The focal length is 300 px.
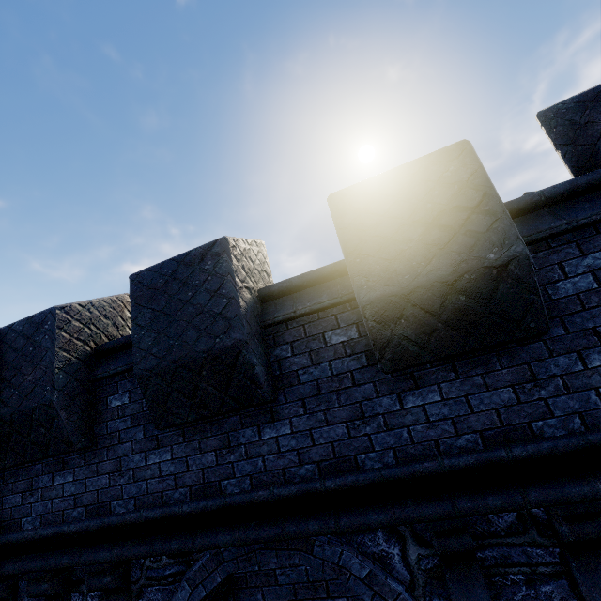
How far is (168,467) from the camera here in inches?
134

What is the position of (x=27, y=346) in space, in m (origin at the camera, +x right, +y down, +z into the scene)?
(-3.47, 0.58, 3.83)

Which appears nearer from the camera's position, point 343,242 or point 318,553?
point 343,242

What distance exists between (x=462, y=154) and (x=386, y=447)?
2725 mm

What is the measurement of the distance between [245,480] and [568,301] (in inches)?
136

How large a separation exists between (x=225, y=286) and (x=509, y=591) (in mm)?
3772

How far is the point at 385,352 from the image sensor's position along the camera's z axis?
2.66 m

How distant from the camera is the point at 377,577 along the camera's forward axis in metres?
2.90

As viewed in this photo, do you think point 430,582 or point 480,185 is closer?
point 480,185

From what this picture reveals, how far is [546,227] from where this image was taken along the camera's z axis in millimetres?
2691

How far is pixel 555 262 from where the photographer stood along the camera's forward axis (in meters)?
2.68

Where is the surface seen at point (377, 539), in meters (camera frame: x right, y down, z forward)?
(0.77, 2.41, 3.03)

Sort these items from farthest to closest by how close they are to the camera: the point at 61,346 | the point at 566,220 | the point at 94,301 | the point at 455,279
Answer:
the point at 94,301
the point at 61,346
the point at 566,220
the point at 455,279

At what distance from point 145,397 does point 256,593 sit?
3379 mm

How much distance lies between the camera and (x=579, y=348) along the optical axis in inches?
98.0

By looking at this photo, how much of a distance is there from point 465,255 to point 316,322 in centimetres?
153

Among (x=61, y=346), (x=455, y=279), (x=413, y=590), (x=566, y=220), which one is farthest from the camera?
(x=61, y=346)

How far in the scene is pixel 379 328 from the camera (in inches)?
104

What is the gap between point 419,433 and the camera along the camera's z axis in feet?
8.89

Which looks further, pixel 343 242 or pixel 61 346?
pixel 61 346

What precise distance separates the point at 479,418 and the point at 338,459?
1.31 metres

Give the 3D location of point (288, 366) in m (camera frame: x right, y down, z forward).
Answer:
(-0.13, 0.71, 3.23)

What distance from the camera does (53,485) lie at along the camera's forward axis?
3.85m
